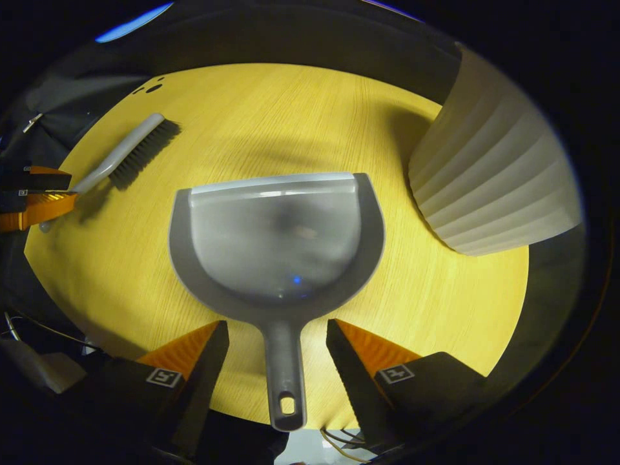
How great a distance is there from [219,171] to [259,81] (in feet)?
0.863

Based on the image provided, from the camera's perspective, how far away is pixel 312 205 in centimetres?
21.0

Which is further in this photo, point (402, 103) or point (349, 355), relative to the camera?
point (402, 103)

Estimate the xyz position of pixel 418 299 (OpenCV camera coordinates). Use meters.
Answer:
(0.129, 0.085, 0.204)

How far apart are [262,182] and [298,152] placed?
8.1 centimetres

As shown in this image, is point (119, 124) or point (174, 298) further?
point (119, 124)

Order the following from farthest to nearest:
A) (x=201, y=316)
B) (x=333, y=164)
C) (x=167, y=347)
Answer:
1. (x=333, y=164)
2. (x=201, y=316)
3. (x=167, y=347)

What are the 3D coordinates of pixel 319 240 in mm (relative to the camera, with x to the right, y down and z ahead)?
(9, 9, 203)

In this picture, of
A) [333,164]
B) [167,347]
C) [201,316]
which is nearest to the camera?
[167,347]

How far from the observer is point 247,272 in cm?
18.7

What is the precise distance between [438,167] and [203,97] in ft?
1.318

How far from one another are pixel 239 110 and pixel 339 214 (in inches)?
9.80

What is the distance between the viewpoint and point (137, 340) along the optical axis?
0.500 ft

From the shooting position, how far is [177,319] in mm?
169

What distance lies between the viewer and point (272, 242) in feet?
0.651

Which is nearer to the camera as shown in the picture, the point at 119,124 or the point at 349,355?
the point at 349,355

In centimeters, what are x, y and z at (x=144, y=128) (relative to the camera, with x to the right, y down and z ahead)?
(-21.9, -17.1, 18.2)

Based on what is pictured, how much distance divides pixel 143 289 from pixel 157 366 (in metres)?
0.167

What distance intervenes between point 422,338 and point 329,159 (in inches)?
10.77

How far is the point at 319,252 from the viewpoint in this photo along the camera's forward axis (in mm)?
199

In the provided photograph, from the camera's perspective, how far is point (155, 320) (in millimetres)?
165

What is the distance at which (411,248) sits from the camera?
22.0 centimetres

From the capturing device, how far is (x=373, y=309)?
19.7 centimetres
